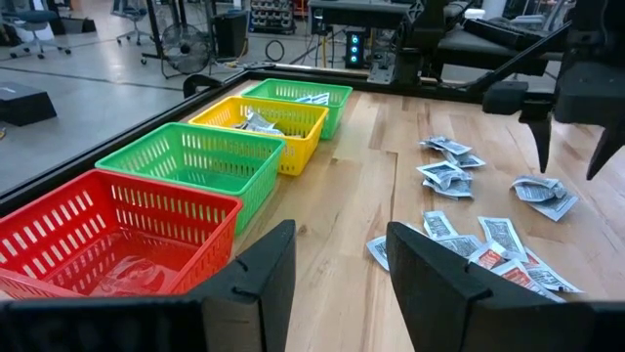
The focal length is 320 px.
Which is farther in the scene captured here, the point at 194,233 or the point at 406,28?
the point at 406,28

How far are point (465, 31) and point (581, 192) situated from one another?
0.966 meters

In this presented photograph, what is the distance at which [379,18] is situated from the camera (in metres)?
1.044

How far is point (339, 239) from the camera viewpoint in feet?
0.992

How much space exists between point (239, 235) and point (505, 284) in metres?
0.266

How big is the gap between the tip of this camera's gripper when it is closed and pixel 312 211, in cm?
22.8

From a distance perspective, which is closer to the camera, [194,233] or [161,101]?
[194,233]

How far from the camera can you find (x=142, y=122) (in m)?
0.490

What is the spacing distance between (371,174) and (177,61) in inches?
152.47

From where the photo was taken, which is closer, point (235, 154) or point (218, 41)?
point (235, 154)

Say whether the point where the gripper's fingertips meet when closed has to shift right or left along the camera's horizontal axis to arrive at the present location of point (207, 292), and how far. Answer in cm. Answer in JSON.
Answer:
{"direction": "left", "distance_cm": 3.0}

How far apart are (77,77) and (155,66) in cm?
87.6

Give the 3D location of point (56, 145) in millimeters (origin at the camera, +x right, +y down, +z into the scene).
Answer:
(-1919, -250, 2315)

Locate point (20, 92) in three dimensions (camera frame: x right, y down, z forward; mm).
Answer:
(-2457, -722, 2613)

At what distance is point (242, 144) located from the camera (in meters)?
0.367

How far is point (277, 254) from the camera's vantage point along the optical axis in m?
0.077

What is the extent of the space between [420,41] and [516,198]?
38.8cm

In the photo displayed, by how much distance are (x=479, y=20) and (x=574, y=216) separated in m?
1.033

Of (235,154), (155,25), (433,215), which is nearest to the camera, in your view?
(433,215)

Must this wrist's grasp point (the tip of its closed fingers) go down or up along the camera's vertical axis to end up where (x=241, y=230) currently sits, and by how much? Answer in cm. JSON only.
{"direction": "down", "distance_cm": 3.1}

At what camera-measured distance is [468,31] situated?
115.0 centimetres

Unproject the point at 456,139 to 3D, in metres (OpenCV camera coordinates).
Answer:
(0.229, -0.064, 0.510)

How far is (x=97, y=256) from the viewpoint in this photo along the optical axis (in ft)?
0.886

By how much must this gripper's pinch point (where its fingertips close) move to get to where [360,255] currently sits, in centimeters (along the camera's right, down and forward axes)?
(3.1, 5.0, 17.5)

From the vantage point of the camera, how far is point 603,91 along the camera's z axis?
27.0 cm

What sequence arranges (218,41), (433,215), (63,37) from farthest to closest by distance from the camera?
(63,37), (218,41), (433,215)

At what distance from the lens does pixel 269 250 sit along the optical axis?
0.080 m
